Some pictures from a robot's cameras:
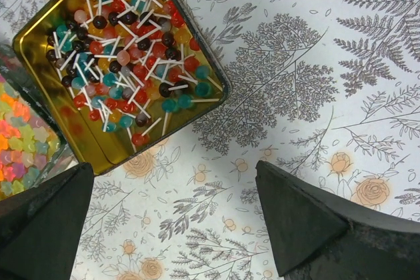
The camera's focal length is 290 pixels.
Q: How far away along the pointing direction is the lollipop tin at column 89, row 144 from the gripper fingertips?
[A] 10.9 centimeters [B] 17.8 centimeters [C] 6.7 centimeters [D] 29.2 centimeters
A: A
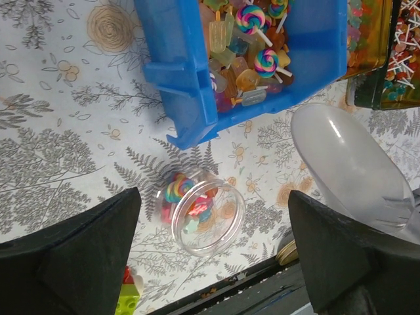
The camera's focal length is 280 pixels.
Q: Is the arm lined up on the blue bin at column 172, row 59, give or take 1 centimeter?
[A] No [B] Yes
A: A
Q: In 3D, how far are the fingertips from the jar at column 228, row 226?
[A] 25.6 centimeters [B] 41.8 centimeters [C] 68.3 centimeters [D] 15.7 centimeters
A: A
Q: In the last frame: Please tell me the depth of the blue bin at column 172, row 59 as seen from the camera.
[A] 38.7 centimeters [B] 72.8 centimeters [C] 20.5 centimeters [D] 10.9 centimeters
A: C
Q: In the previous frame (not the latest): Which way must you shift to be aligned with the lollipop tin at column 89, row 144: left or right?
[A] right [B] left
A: B
